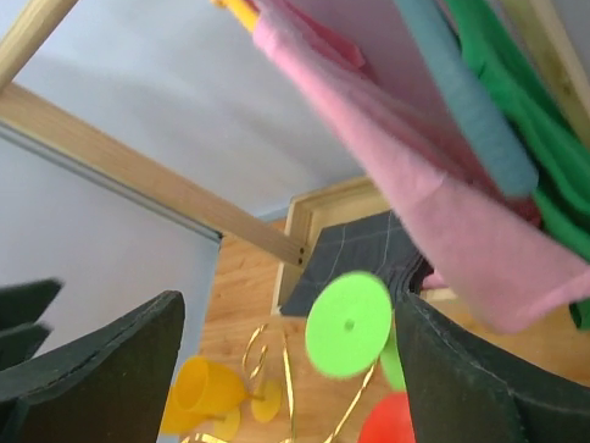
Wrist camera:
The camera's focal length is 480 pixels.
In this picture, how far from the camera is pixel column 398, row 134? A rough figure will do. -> 28 cm
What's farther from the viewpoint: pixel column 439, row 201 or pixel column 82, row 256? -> pixel column 82, row 256
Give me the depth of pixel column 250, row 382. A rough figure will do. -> 87 cm
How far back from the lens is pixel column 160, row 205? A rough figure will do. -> 109 cm
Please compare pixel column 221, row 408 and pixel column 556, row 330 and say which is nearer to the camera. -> pixel column 556, row 330
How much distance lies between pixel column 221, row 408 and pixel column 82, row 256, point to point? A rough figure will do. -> 44 cm
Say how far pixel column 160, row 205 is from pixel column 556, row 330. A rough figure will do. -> 84 cm
